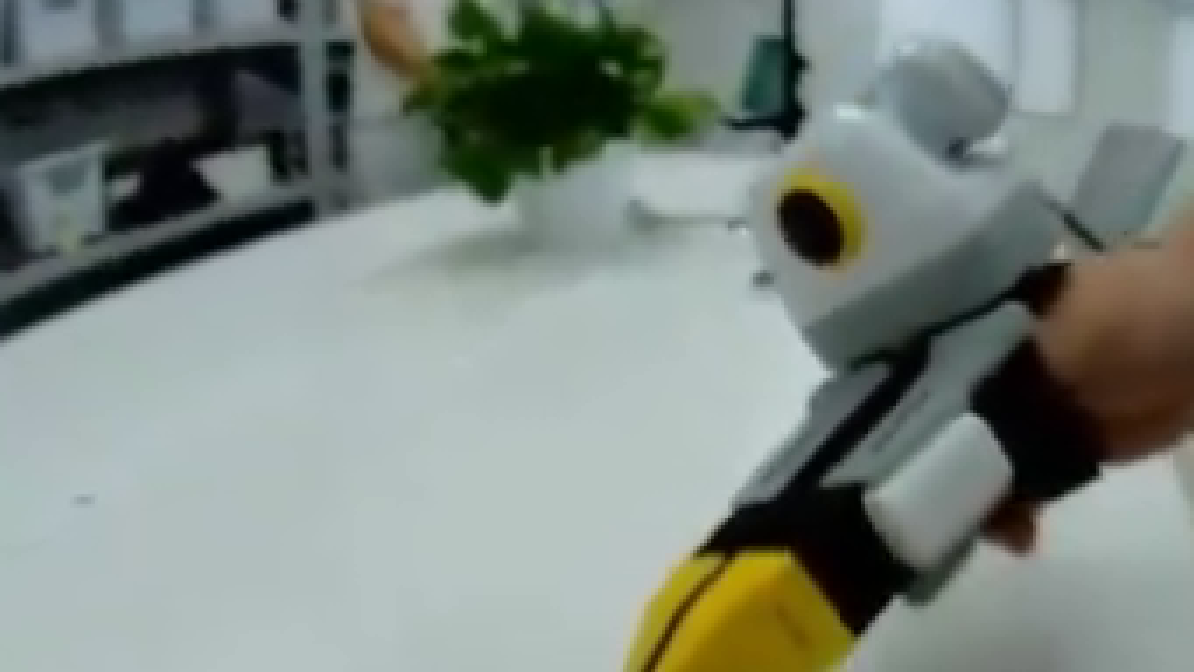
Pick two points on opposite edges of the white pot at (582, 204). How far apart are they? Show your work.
Physical size ≈ 13.7 cm
Edges: (516, 199), (632, 199)
Size in pixels = 632 - 516 = 116 px
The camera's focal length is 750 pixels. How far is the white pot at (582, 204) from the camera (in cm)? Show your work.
Distance from the camera = focal length × physical size / size in pixels = 750 × 13.7 / 116 = 88.6 cm
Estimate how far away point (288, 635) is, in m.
0.267
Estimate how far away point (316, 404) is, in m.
0.474
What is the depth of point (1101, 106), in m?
4.046
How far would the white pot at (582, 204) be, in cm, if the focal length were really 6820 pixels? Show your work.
Distance from the camera = focal length × physical size / size in pixels = 6820 × 13.7 / 116 = 805.5 cm
